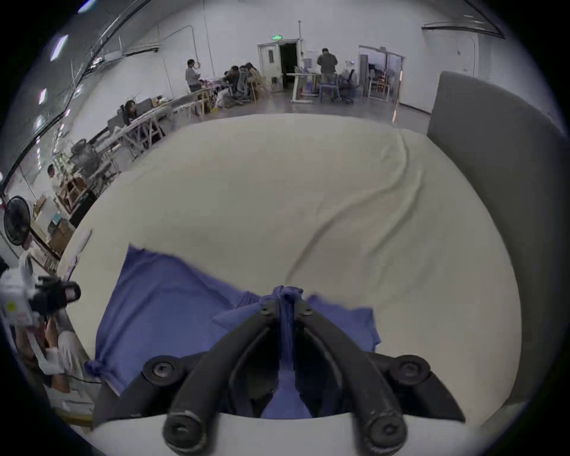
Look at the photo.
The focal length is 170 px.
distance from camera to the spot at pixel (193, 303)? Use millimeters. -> 180 millimeters
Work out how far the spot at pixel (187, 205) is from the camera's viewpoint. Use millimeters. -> 421 millimeters
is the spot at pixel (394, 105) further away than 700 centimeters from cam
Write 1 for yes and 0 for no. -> 0
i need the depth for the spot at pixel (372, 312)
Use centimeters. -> 22.3 centimeters
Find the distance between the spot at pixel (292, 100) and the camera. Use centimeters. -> 320.9 centimeters
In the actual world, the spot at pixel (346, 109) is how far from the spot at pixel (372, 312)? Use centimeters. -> 398.8 centimeters
